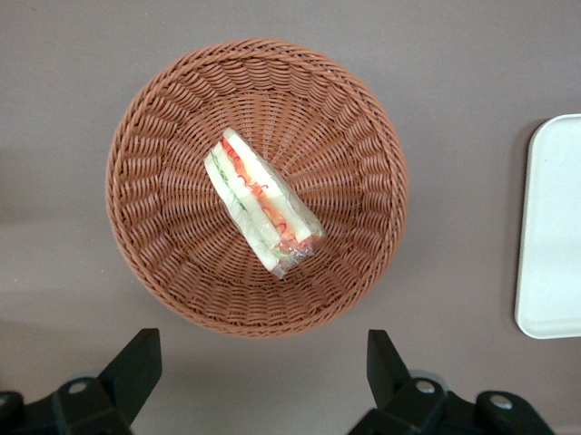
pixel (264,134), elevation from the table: 16 mm
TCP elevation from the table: 243 mm
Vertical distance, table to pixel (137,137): 46 mm
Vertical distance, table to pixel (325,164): 17 mm
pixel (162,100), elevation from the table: 47 mm
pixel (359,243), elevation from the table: 29 mm
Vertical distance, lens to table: 391 mm
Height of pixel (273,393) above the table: 0 mm
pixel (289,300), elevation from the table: 28 mm
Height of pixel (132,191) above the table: 38 mm
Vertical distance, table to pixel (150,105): 51 mm
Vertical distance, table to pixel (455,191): 0 mm
